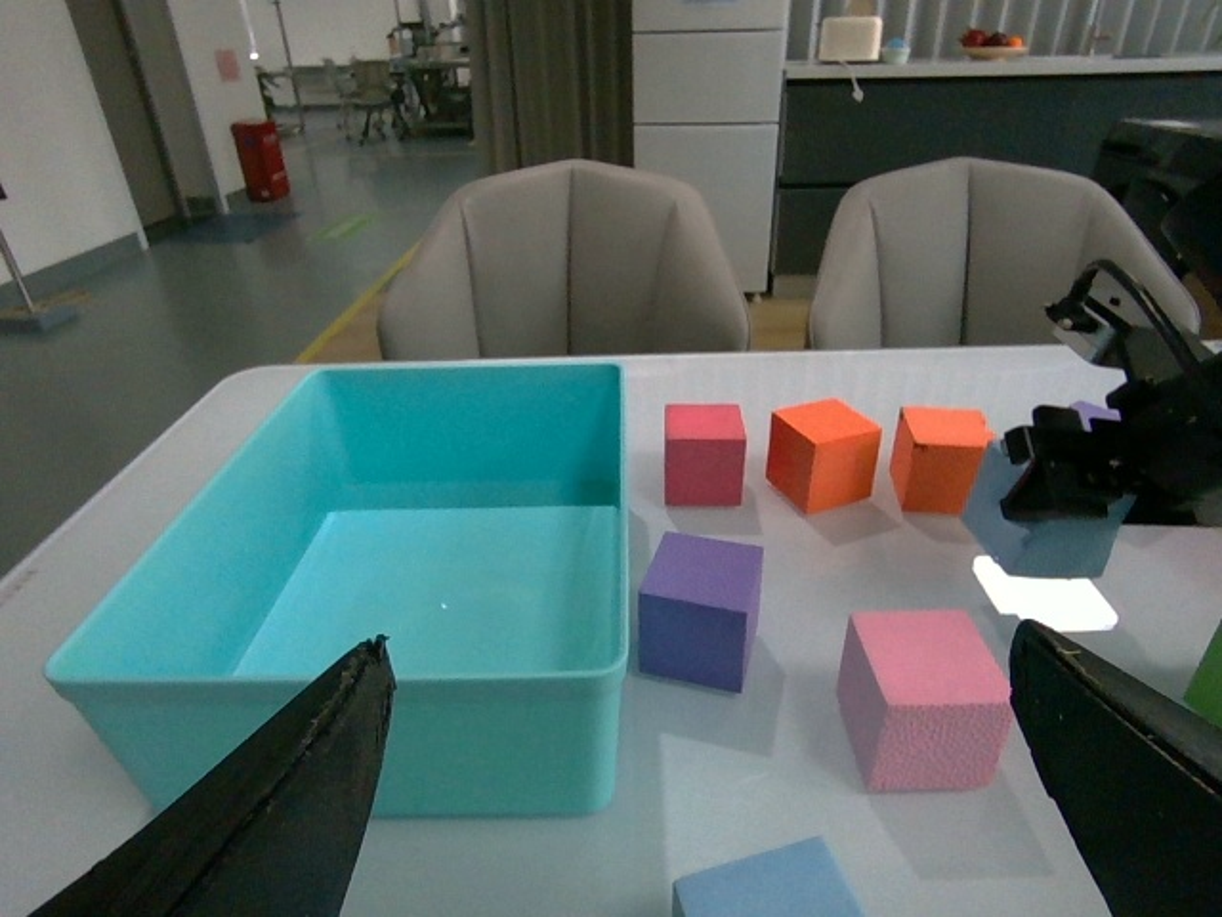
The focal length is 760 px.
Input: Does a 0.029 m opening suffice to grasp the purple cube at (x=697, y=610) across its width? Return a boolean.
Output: False
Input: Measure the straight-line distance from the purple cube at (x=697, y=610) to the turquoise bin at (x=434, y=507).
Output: The turquoise bin at (x=434, y=507) lies at a distance from the purple cube at (x=697, y=610) of about 0.267 m.
